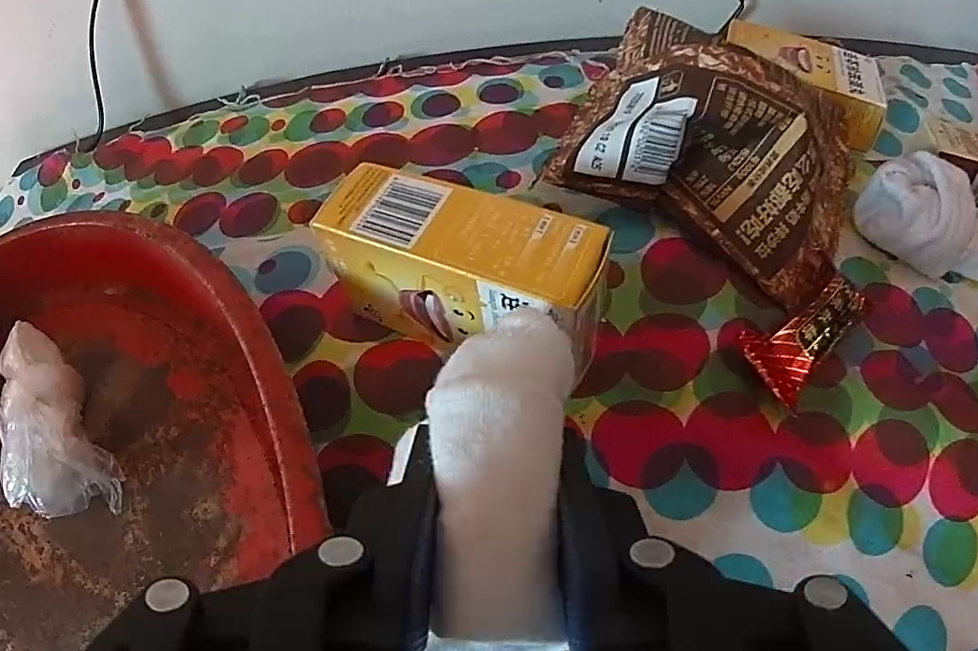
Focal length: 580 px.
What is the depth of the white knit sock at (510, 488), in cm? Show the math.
True span ~ 2.1 cm
Edge pixels: (436, 487), (559, 489)
Span in pixels = sqrt((559 - 436)**2 + (489 - 487)**2) = 123 px
Distance = focal length * true span / span in pixels = 580 * 2.1 / 123 = 9.9 cm
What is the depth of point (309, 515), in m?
0.13
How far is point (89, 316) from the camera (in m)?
0.22
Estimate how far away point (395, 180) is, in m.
0.18
